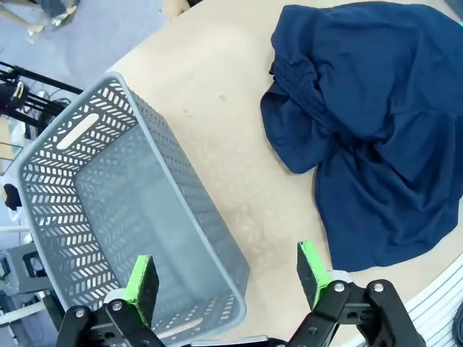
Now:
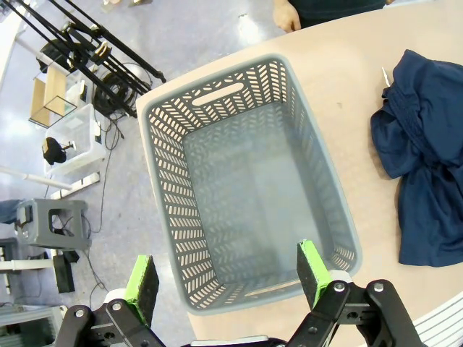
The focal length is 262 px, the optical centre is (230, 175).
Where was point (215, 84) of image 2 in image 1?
[66, 125]
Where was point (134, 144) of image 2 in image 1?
hidden
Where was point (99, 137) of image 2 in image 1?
hidden
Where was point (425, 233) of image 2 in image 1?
[361, 230]
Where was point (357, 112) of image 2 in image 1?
[244, 100]
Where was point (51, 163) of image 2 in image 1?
[14, 209]
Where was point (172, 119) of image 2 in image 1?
[51, 168]
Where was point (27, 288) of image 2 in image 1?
[31, 334]
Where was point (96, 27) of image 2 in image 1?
[11, 69]
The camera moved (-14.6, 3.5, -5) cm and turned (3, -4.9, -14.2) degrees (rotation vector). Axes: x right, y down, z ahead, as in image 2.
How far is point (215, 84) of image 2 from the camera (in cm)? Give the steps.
In image 1: (66, 125)
Lens distortion: too large to triangulate
Estimated depth ≈ 36.5 cm
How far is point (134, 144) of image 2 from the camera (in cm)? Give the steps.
In image 1: hidden, so can't triangulate
Estimated depth ≈ 157.1 cm
